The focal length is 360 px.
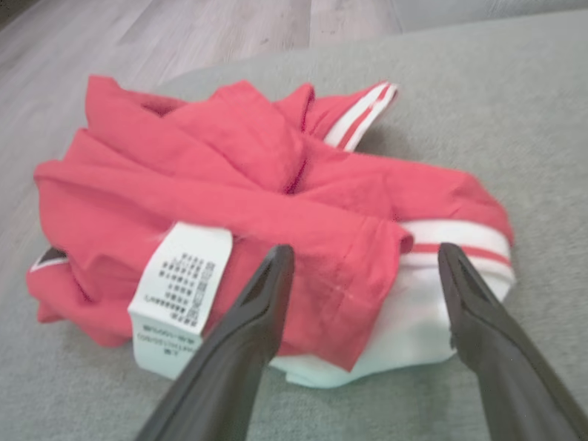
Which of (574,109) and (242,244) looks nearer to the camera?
(242,244)

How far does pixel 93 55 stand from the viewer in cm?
144.4

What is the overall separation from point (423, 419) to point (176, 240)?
101mm

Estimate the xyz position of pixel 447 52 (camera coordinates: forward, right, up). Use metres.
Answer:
(0.250, 0.111, 0.124)

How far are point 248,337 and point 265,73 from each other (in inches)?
10.45

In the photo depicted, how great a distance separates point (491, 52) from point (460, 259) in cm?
21.7

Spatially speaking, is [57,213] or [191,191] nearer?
[191,191]

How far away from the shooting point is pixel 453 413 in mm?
108

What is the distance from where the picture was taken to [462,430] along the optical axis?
10.5 centimetres

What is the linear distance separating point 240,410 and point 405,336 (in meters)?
0.063

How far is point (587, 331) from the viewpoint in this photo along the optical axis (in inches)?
4.23

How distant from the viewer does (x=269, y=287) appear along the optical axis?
0.282 ft

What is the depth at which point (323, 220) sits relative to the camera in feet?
0.368

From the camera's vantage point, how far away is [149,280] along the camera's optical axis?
0.124 metres

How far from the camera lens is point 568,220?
13.3cm

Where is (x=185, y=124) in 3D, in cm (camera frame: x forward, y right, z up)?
(18.7, -5.1, 4.6)

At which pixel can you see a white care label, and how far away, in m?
[184, 287], 0.121 m
